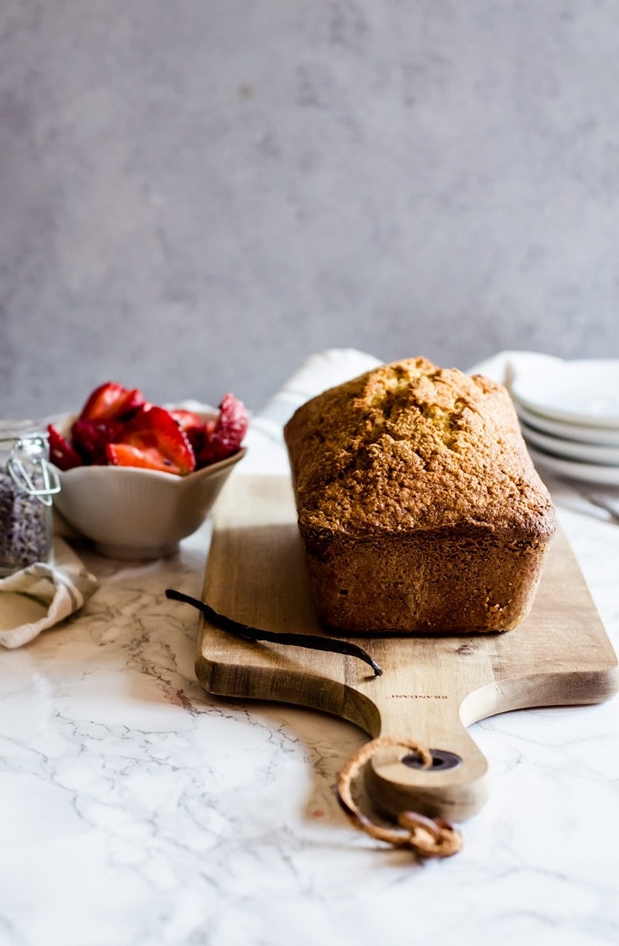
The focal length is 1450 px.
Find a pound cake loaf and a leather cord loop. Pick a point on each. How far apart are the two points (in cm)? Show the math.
Pound cake loaf: pixel (419, 503), depth ≈ 65.2 cm
Leather cord loop: pixel (407, 820), depth ≈ 55.2 cm
Offset in the image plane ≈ 12.0 cm
Depth offset = 65.2 - 55.2 = 10.0 cm
Total distance = √(offset in the image plane² + depth offset²) = √(12.0² + 10.0²) = 15.6 cm
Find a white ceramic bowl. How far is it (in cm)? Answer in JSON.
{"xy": [139, 506], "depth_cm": 74.6}
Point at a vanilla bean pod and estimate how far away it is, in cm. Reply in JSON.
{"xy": [276, 636], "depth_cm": 65.0}
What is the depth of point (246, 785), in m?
0.59
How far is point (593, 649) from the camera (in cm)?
65.0
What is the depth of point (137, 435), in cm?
75.1
